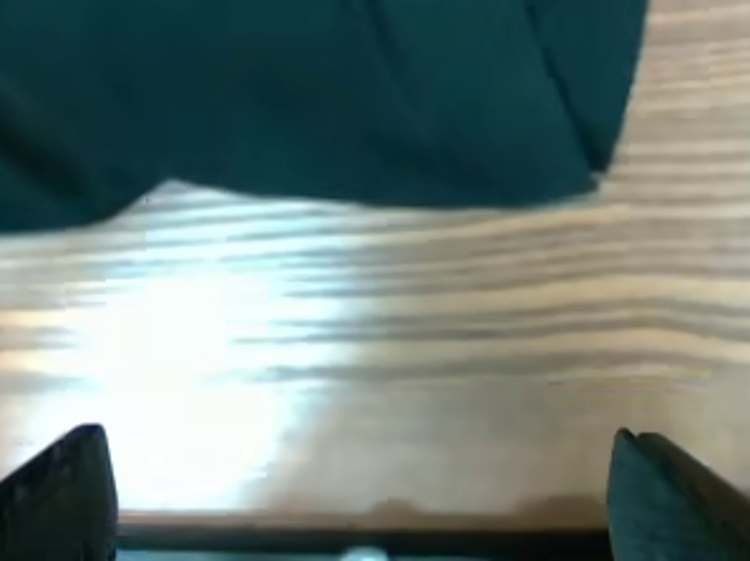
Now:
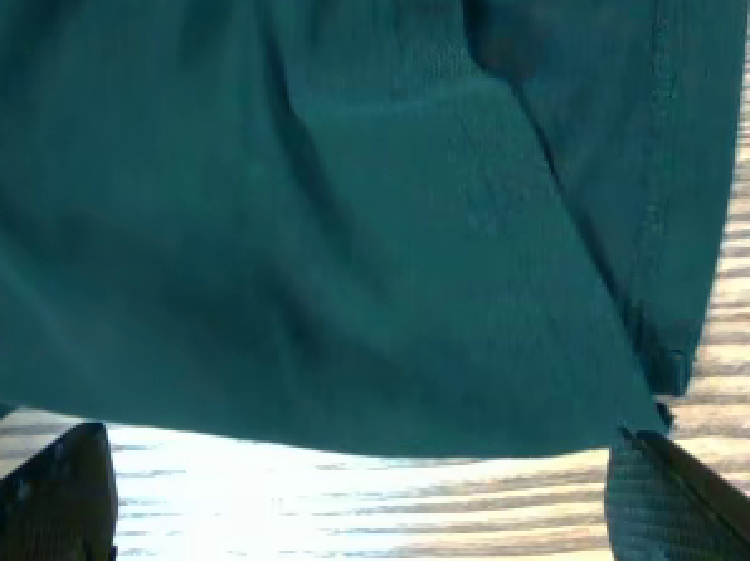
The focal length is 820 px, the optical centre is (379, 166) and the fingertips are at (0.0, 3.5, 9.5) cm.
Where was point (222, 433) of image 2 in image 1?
[315, 197]
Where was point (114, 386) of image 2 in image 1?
[242, 166]
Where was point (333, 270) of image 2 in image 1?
[393, 92]
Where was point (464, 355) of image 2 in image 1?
[473, 148]
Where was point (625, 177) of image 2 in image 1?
[578, 32]
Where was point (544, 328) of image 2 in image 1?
[524, 129]
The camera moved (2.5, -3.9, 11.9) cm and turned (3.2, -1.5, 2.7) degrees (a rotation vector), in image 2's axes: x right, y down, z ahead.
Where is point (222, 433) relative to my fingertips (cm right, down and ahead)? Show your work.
Same point in image 1: (315, 197)
Lens distortion: small
Corrected for the turn = (315, 197) rotated by (-3.2, 1.5, -2.7) degrees = (339, 245)
Disparity in y = 245 - 433 = -188 px
Pixels from centre = 245 - 166 = 79 px
Depth = (focal length · move down - pixels from centre · move ahead) / disparity = (820 · (-3.9) - 79 · 11.9) / (-188) = (-3198 - 940.1) / (-188) = -4138.1 / (-188) = 22.0 cm
Right of the camera = (x - centre x) · depth / focal length = (222 - 379) · 22.0 / 820 = -4.2 cm
Down from the camera = (y - centre y) · depth / focal length = (433 - 166) · 22.0 / 820 = 7.2 cm
From the fingertips = (right, down, depth) - fingertips = (-4.2, 7.2, 22.0) - (0.0, 3.5, 9.5) = (-4.2, 3.7, 12.5) cm
If I closed now, would that point be between the fingertips? no
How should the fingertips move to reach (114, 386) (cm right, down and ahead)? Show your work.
Same point in image 1: (242, 166)
Lens distortion: small
Corrected for the turn = (242, 166) rotated by (-3.2, 1.5, -2.7) degrees = (265, 218)
Disparity in y = 218 - 386 = -168 px
Pixels from centre = 218 - 166 = 52 px
Depth = (focal length · move down - pixels from centre · move ahead) / disparity = (820 · (-3.9) - 52 · 11.9) / (-168) = (-3198 - 618.8) / (-168) = -3816.8 / (-168) = 22.7 cm
Right of the camera = (x - centre x) · depth / focal length = (114 - 379) · 22.7 / 820 = -7.3 cm
Down from the camera = (y - centre y) · depth / focal length = (386 - 166) · 22.7 / 820 = 6.1 cm
From the fingertips = (right, down, depth) - fingertips = (-7.3, 6.1, 22.7) - (0.0, 3.5, 9.5) = (-7.3, 2.6, 13.2) cm
If I closed now, would that point be between the fingertips? no
